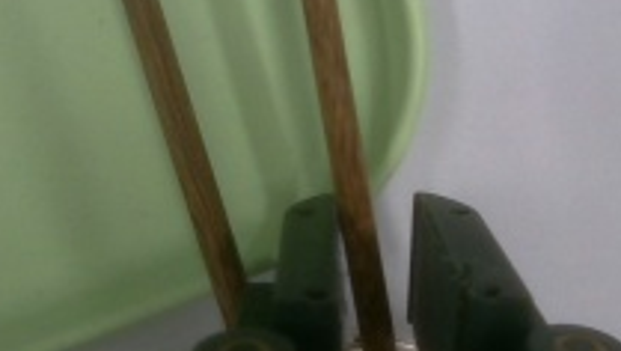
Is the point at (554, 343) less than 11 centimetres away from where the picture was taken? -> yes
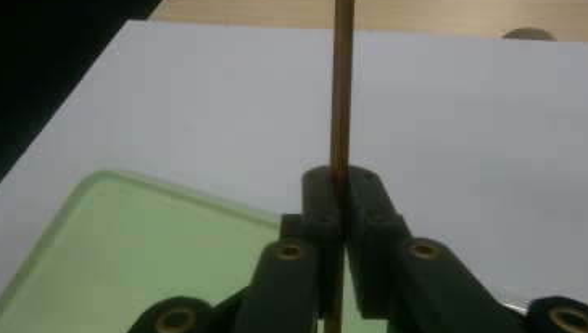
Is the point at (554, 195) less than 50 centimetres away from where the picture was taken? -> yes
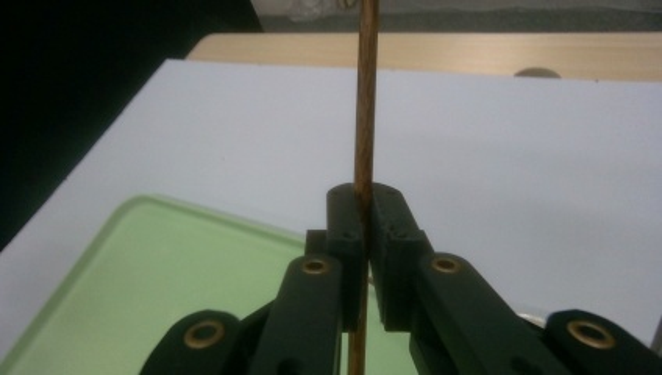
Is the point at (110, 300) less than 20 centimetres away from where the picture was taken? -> no
